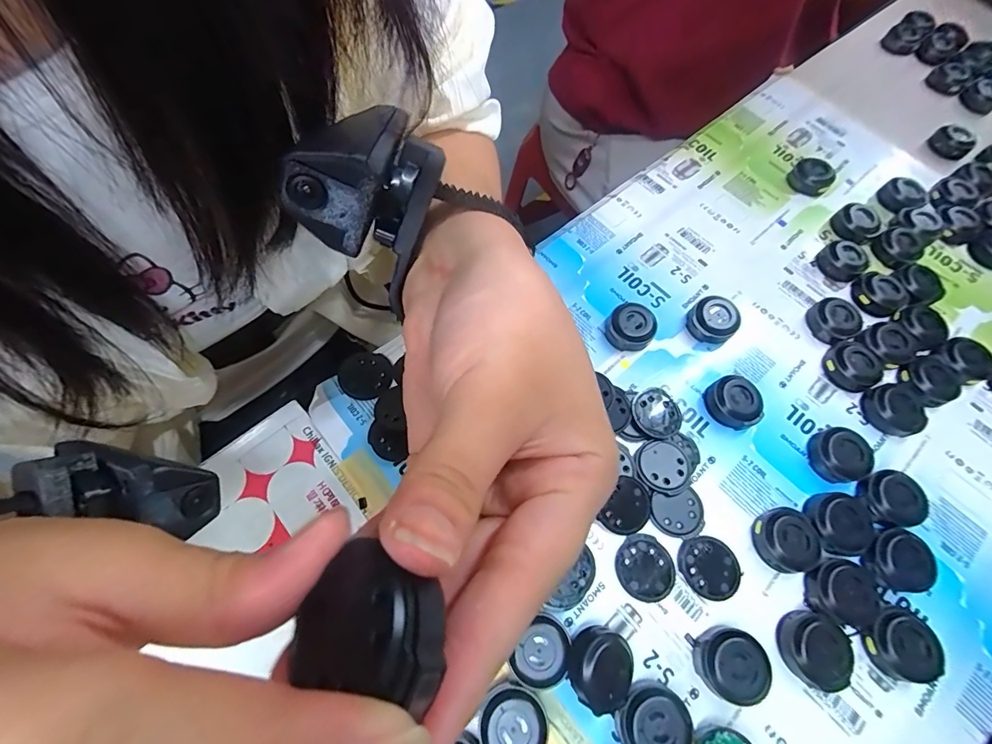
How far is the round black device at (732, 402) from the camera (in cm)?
26.0
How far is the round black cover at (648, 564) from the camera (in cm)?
22.2
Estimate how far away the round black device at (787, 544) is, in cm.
22.8
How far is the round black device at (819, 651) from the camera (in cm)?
20.8
